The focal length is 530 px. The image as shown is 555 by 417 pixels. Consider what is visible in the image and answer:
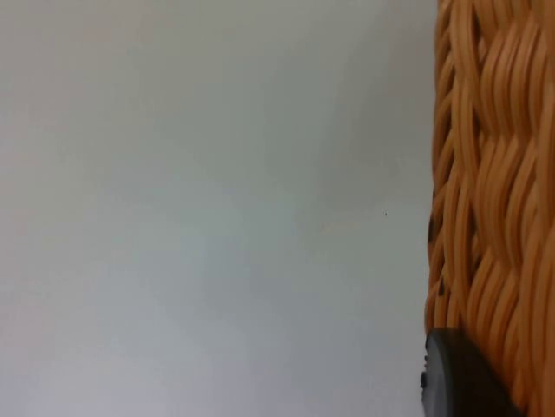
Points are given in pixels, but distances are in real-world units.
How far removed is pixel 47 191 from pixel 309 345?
0.569 feet

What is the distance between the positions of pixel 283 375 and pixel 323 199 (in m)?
0.109

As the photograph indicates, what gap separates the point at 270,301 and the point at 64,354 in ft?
0.374

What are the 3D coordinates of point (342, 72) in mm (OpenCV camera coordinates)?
(38, -90, 329)

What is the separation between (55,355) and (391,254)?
0.689 feet

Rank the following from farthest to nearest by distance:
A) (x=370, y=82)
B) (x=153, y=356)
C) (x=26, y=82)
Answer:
(x=370, y=82)
(x=153, y=356)
(x=26, y=82)

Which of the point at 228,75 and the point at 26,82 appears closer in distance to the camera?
the point at 26,82

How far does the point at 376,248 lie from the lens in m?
0.349

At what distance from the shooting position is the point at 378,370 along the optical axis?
355 millimetres

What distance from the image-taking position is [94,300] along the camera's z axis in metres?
0.267

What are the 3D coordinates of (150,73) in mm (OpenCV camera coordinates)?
(-67, -74, 274)

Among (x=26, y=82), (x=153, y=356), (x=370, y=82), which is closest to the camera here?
(x=26, y=82)

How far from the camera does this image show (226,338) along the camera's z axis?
30.2cm

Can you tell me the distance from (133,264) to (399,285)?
178 mm

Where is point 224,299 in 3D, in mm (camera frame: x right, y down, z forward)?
(-32, 45, 300)

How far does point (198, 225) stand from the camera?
290 millimetres

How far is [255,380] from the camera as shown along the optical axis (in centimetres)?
31.2

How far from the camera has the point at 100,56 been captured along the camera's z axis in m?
0.262

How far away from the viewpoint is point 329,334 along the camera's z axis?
0.335m

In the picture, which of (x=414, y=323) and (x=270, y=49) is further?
(x=414, y=323)

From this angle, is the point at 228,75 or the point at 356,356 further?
the point at 356,356

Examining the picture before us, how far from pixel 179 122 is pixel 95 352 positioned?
0.408ft

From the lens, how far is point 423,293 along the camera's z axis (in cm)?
37.0
